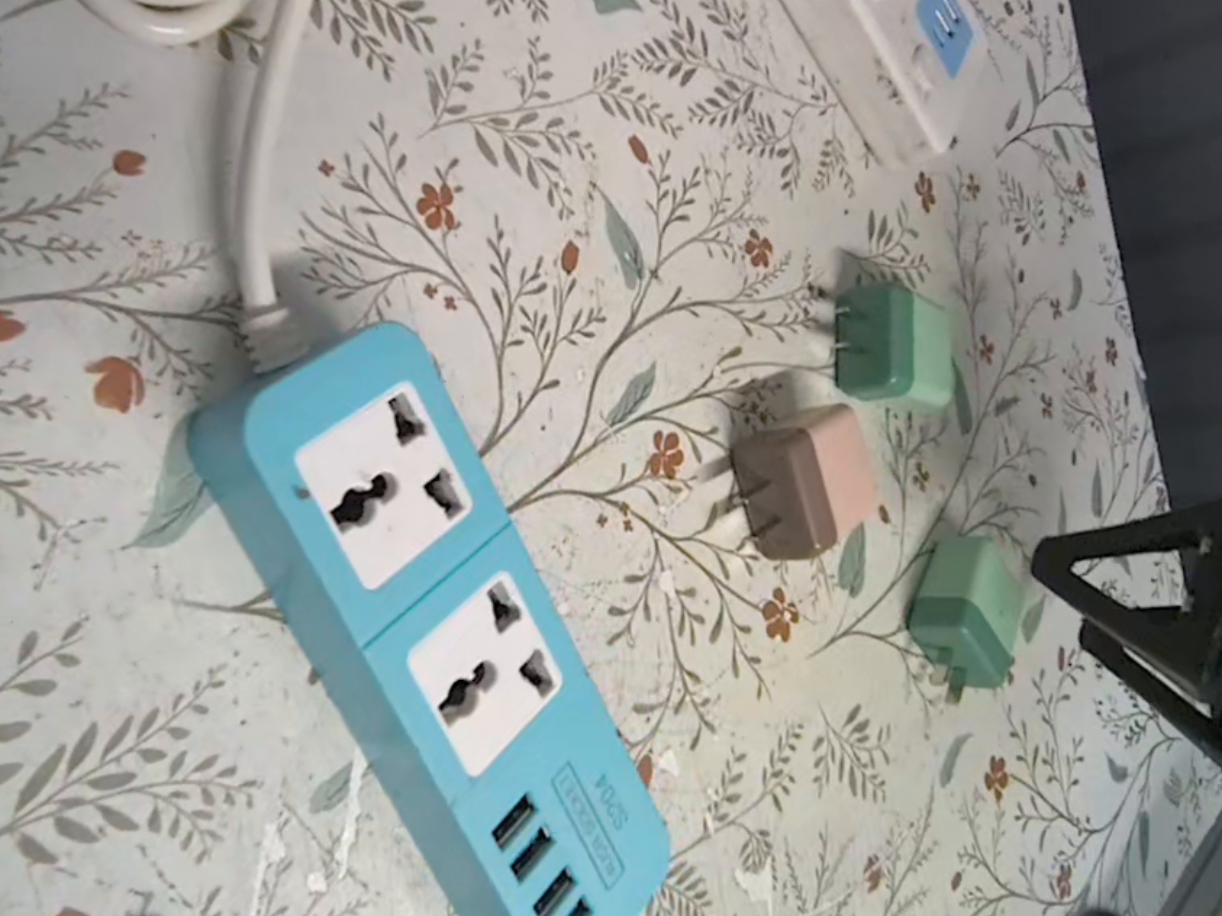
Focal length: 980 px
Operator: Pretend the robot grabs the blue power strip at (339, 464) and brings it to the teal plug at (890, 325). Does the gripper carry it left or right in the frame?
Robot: right
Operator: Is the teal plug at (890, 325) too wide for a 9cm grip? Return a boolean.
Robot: False
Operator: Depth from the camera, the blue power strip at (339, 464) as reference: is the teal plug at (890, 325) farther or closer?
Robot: farther
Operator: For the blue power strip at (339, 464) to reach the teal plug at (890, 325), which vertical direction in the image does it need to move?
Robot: up
